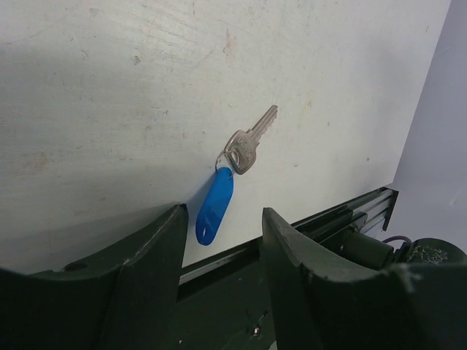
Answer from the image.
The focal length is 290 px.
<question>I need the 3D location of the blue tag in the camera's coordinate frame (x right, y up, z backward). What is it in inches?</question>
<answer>(-0.4, -0.6, -6.2)</answer>
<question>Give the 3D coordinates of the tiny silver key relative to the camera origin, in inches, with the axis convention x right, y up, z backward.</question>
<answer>(0.2, 0.7, -6.8)</answer>
